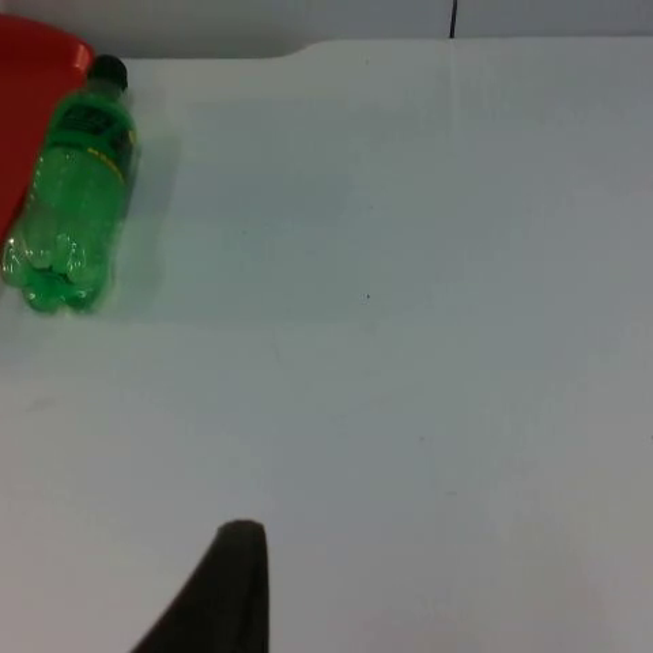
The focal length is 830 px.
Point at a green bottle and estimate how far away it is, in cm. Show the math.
Position in the image: (61, 238)
Edge pixels: (35, 174), (127, 196)
Size in the image = √((127 - 35)² + (196 - 174)²) = 95 px
True size ≈ 6.3 cm
Distance from the camera = focal length · true size / size in the image = 830 · 6.3 / 95 = 55.0 cm
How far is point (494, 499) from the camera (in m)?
0.44
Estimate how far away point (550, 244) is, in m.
0.56
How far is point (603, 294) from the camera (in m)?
0.53
